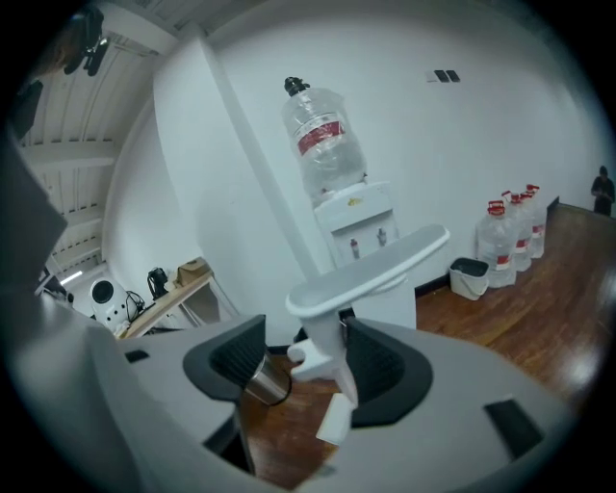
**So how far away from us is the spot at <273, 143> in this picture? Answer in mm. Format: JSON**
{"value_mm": 737}

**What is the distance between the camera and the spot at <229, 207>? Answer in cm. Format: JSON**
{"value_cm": 63.8}

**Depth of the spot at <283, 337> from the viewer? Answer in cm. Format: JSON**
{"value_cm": 85.6}

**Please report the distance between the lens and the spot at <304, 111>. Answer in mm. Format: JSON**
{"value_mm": 457}

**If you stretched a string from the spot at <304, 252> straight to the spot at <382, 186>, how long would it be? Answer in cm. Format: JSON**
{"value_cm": 52.0}

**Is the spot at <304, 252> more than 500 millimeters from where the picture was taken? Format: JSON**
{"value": true}

